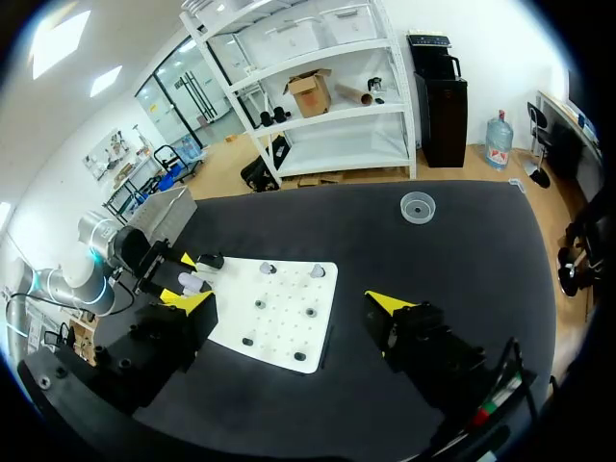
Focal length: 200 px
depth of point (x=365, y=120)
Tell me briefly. Somewhere near 5.1 feet.
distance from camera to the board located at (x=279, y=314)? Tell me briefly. Depth: 0.9 feet.
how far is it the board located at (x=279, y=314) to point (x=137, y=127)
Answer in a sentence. The distance is about 16.2 feet.
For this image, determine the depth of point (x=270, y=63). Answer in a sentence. It's roughly 4.2 feet from the lens.
